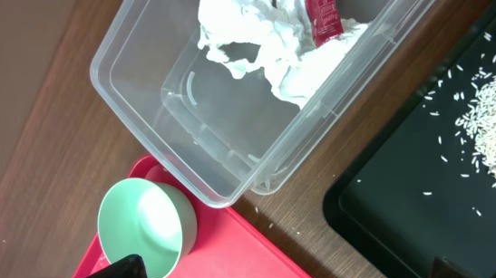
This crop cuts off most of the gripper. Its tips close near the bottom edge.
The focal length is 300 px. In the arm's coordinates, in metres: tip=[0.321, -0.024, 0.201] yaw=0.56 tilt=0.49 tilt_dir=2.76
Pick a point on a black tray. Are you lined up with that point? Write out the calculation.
Black tray: pixel (404, 226)
Going straight down, the gripper lands at: (350, 190)
Error right in the picture ≈ 0.051 m
Error up in the picture ≈ -0.033 m
Picture right, in the arm's axes = (cos(yaw), sin(yaw)) = (cos(0.56), sin(0.56)) = (0.847, 0.531)
Picture up, in the arm's axes = (-sin(yaw), cos(yaw)) = (-0.531, 0.847)
Move = error right × picture right + error up × picture up = 0.051 × (0.847, 0.531) + (-0.033) × (-0.531, 0.847) = (0.061, -0.001) m
Goal = tip + move = (0.321, -0.024) + (0.061, -0.001) = (0.382, -0.025) m
Distance to move = √(0.061² + (-0.001)²) = 0.061 m
Lined up (within 0.02 m)? 0.061 ≥ 0.02, so no
